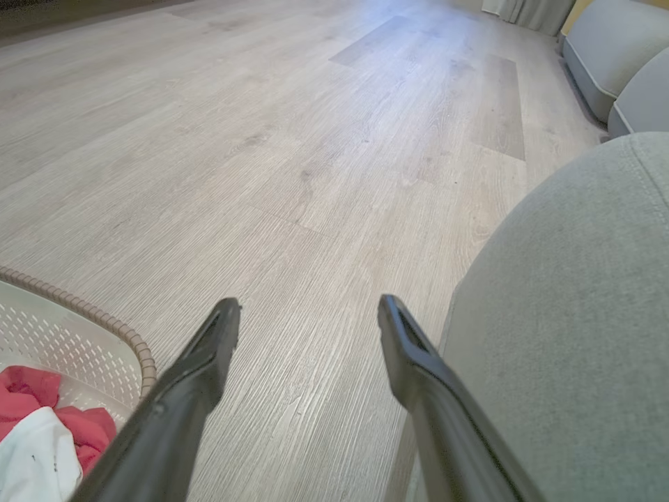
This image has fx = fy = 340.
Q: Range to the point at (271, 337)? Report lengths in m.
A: around 0.464m
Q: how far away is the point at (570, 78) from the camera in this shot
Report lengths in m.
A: around 1.773m
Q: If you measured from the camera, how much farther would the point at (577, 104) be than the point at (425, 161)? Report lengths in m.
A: around 0.584m
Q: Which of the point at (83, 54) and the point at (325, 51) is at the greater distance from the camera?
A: the point at (325, 51)
